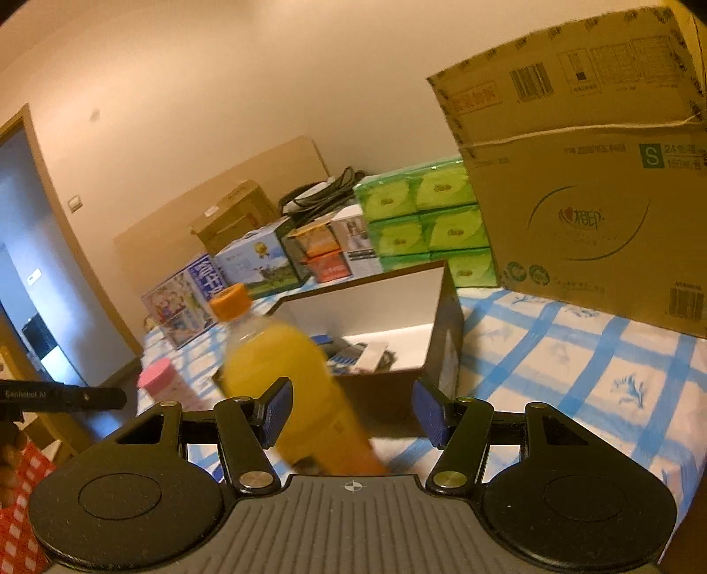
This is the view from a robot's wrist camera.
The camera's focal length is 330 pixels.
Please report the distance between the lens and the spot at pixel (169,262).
Around 160.6 centimetres.
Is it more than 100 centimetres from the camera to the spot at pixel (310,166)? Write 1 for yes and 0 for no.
1
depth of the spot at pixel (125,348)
The spot at pixel (125,348) sits about 249.8 centimetres away.
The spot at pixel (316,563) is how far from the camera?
Depth: 4.0 centimetres.
